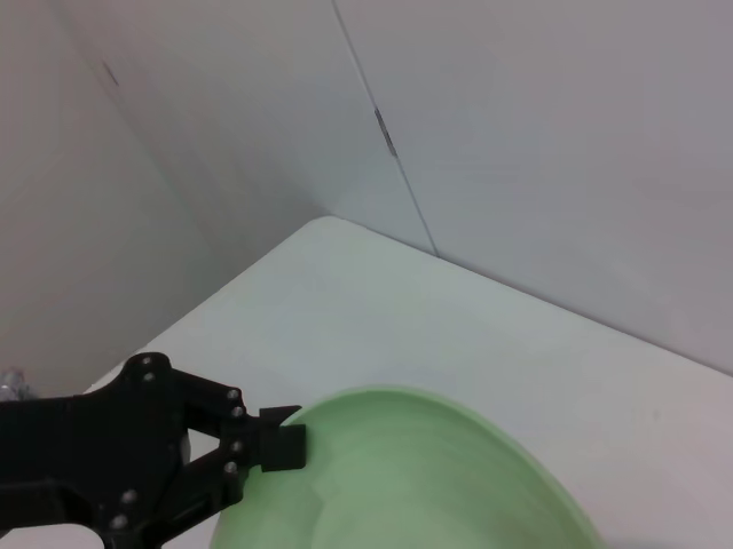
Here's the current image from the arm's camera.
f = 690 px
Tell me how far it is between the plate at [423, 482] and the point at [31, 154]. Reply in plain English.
Straight-line distance, the plate at [423, 482] to the point at [31, 154]: 1219 mm.
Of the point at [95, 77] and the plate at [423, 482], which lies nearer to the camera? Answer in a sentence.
In the comparison between the point at [95, 77] and the plate at [423, 482], the closer to the camera is the plate at [423, 482].
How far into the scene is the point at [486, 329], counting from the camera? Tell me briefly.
The point at [486, 329] sits 581 mm from the camera.
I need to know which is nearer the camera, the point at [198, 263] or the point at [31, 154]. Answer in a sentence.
Measured from the camera, the closer of the point at [198, 263] and the point at [31, 154] is the point at [31, 154].
